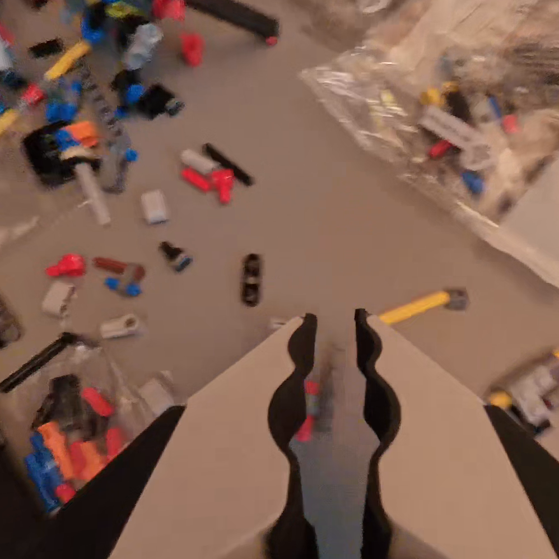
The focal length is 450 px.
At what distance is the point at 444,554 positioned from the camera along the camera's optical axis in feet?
0.19

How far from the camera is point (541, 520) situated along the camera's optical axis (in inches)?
2.37

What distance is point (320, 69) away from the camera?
0.802 ft

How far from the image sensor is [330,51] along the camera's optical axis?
24.8 centimetres

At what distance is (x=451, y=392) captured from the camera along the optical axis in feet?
0.30

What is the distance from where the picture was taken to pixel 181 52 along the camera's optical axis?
26.5cm

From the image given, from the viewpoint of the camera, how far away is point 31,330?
212 mm

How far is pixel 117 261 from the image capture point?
0.22 m

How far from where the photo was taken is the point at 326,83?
240mm

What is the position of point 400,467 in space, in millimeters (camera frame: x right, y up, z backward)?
(22, -34, -73)
